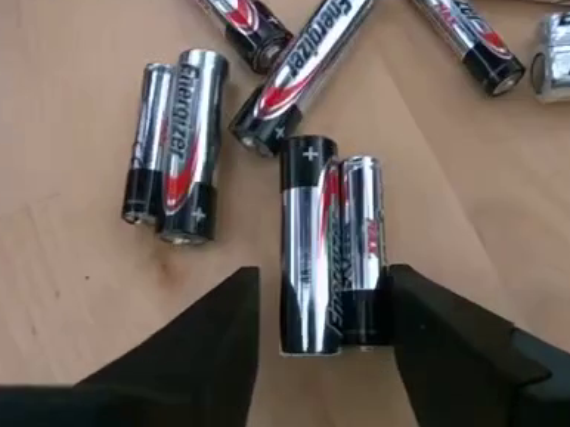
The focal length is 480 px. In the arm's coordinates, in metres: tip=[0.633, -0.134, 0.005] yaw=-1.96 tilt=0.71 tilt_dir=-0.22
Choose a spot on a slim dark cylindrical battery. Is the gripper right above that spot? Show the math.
Slim dark cylindrical battery: at (309, 305)
Going straight down, the gripper lands at: (332, 287)
Gap right in the picture ≈ -0.004 m
Gap up in the picture ≈ -0.005 m
Picture right, in the arm's axes = (cos(yaw), sin(yaw)) = (cos(-1.96), sin(-1.96)) = (-0.379, -0.925)
Picture up, in the arm's axes = (-sin(yaw), cos(yaw)) = (0.925, -0.379)
Move = gap right · picture right + gap up · picture up = -0.004 · (-0.379, -0.925) + (-0.005) · (0.925, -0.379) = (-0.003, 0.006) m
New position = tip + move = (0.633, -0.134) + (-0.003, 0.006) = (0.630, -0.128) m
Distance to move = √((-0.003)² + 0.006²) = 0.007 m
Lined up (within 0.02 m)? 0.007 < 0.02, so yes
